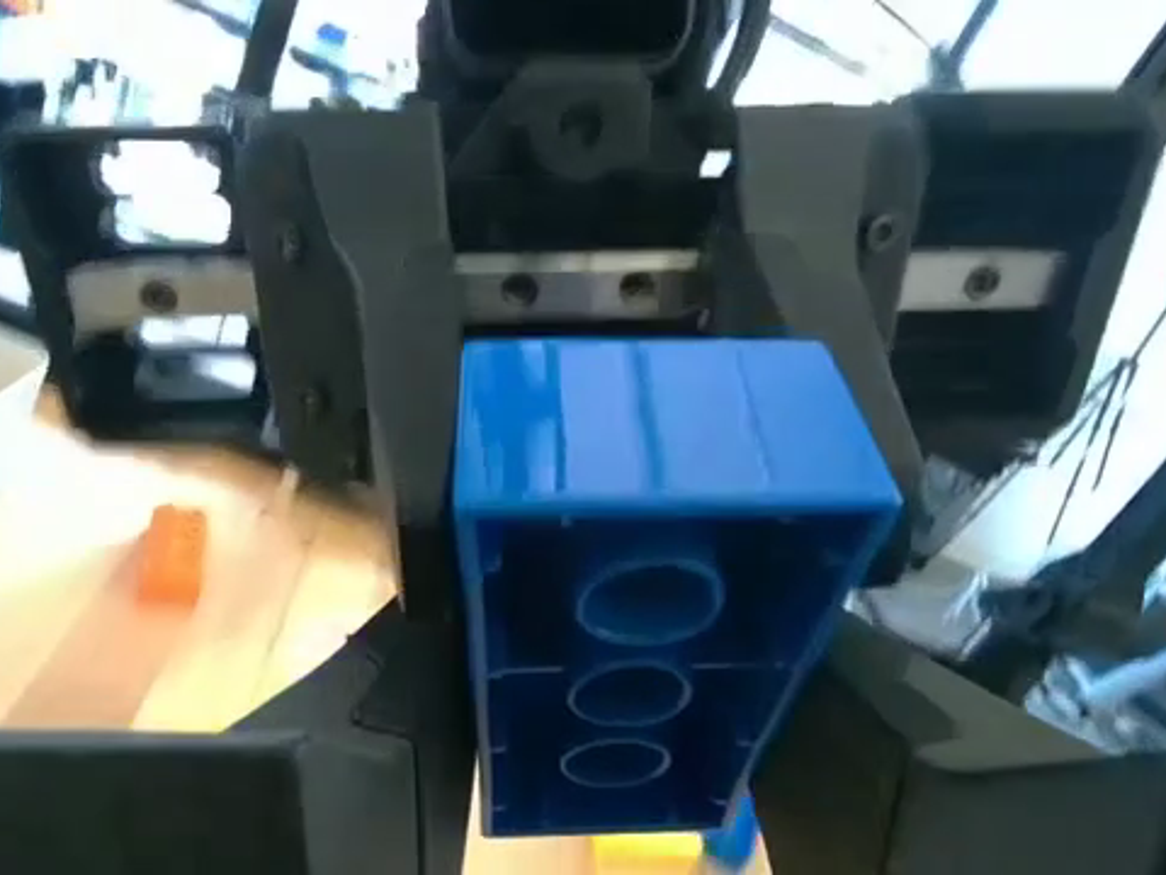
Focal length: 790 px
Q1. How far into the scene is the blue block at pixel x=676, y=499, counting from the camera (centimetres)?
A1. 6.0

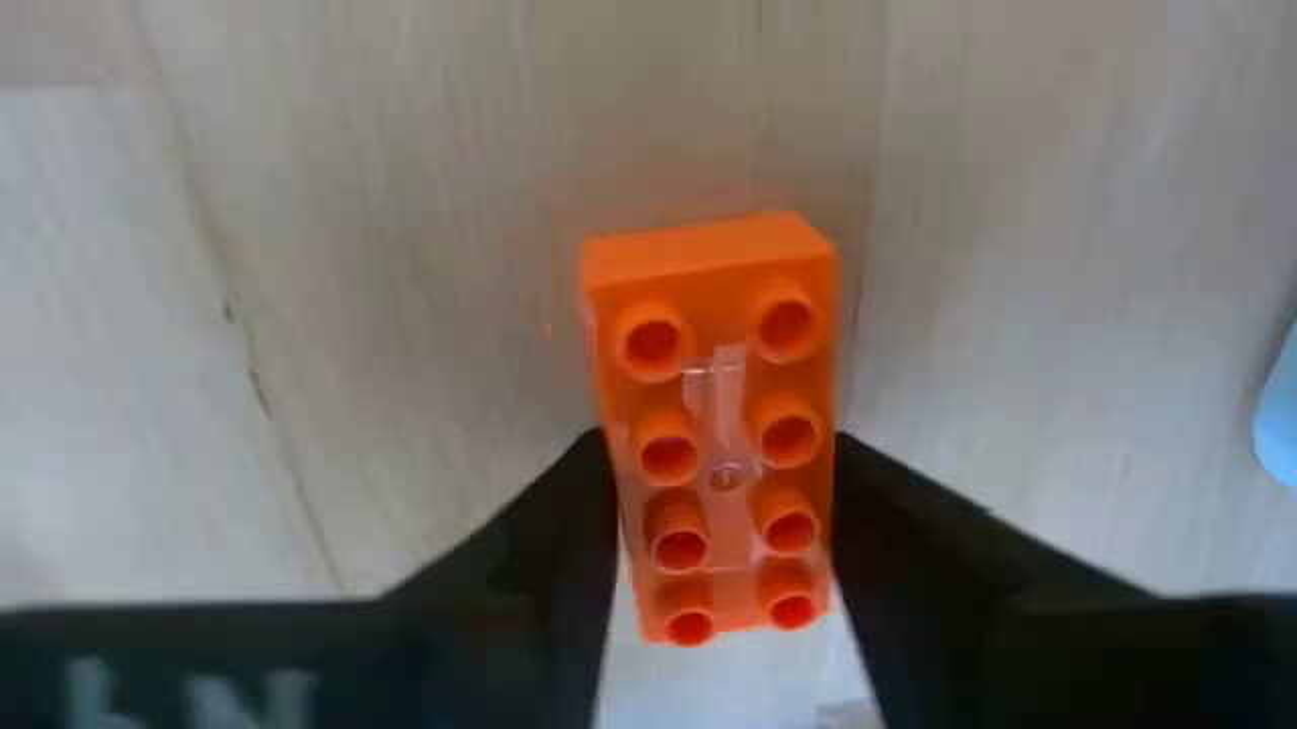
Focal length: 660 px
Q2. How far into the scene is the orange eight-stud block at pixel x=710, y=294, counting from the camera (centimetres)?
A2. 8.0

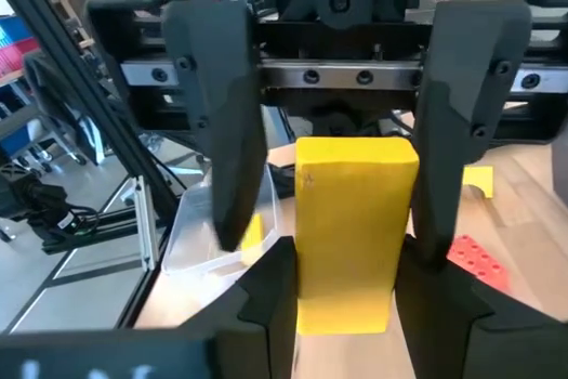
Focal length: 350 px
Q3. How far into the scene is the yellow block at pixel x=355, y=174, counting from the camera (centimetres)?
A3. 8.4

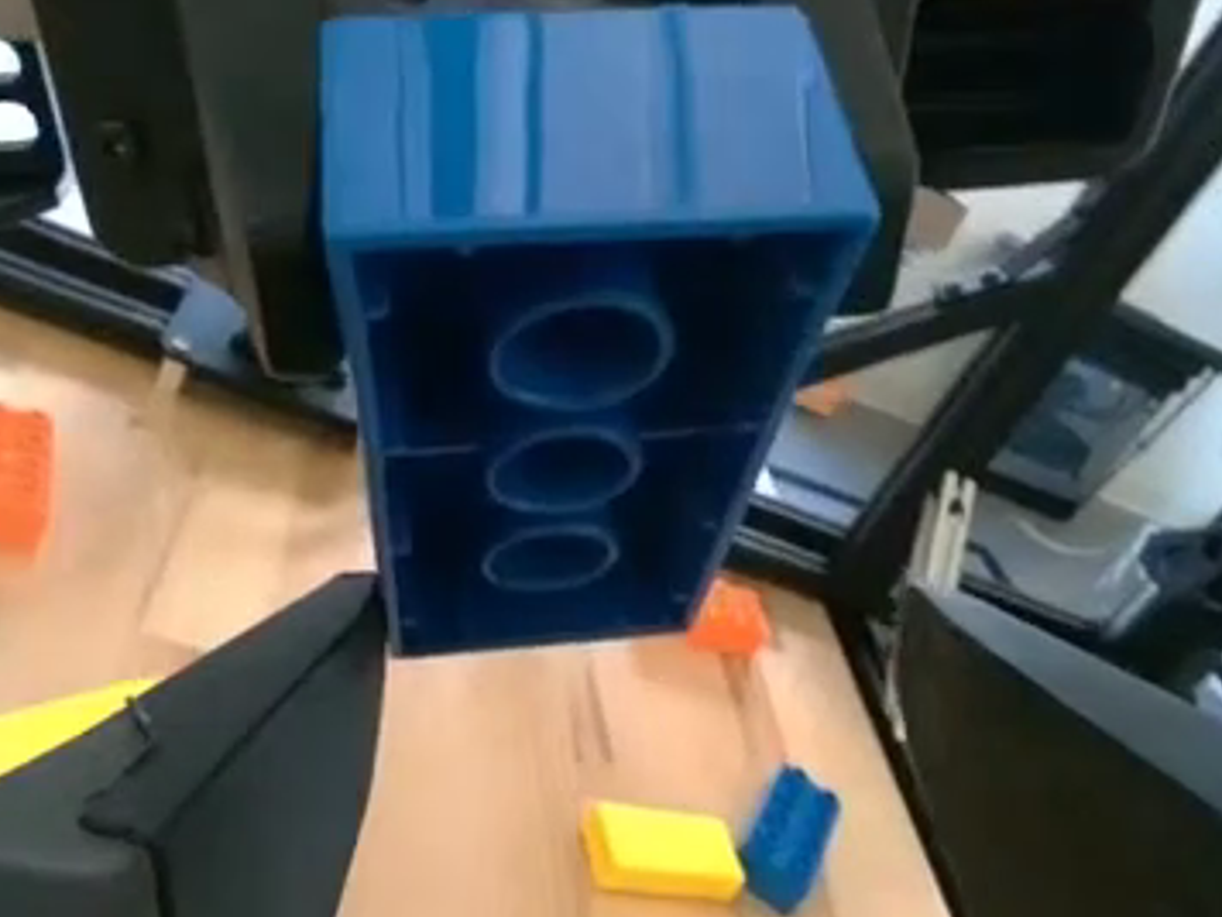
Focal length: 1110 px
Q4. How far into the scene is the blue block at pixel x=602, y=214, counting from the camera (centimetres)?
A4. 6.7

